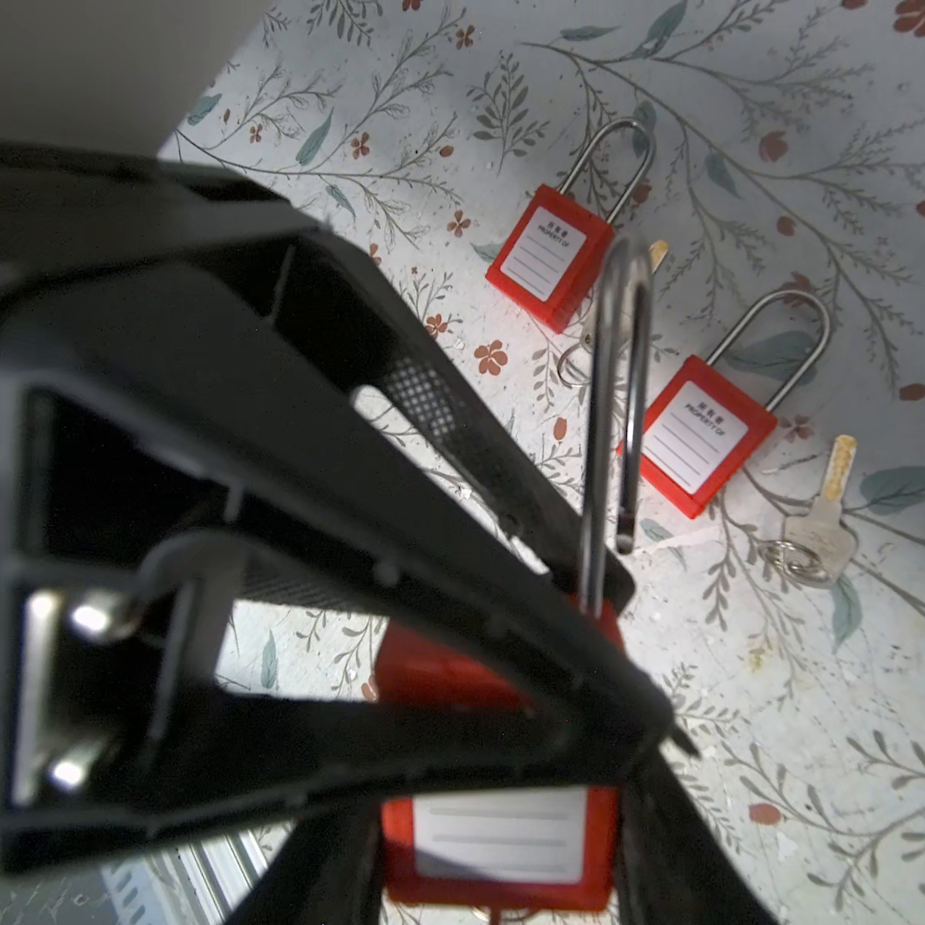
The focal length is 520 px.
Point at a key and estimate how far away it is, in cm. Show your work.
Location: (815, 531)
Edge pixels: (812, 586), (836, 439)
Size in the image = √((836 - 812)² + (586 - 439)²) = 149 px
Real size ≈ 5.1 cm
Distance = focal length × real size / size in the image = 520 × 5.1 / 149 = 17.8 cm
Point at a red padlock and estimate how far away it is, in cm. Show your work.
Location: (711, 425)
Edge pixels: (652, 484), (816, 297)
Size in the image = √((816 - 652)² + (484 - 297)²) = 249 px
Real size ≈ 9.1 cm
Distance = focal length × real size / size in the image = 520 × 9.1 / 249 = 19.0 cm
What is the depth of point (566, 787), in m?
0.072
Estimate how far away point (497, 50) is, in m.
0.259
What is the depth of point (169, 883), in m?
0.310
